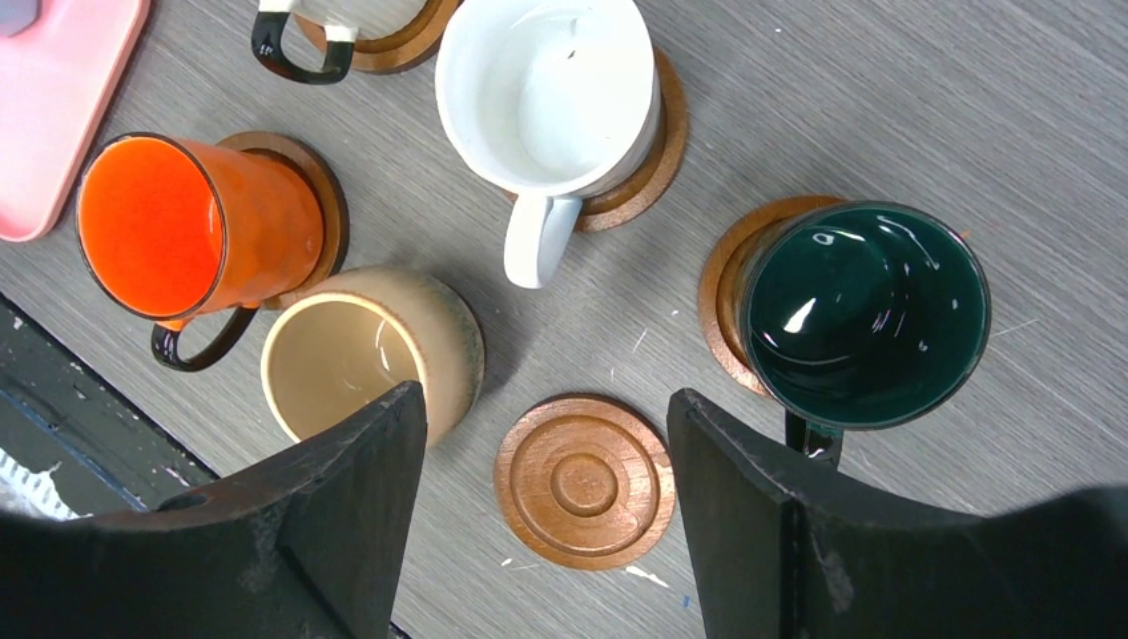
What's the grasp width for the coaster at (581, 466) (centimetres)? 10.8 centimetres
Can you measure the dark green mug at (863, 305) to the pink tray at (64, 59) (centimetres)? 51.0 centimetres
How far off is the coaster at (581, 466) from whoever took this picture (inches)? 13.5 inches
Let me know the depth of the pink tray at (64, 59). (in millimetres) 371 millimetres
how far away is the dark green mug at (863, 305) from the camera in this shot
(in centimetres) 29.1 centimetres
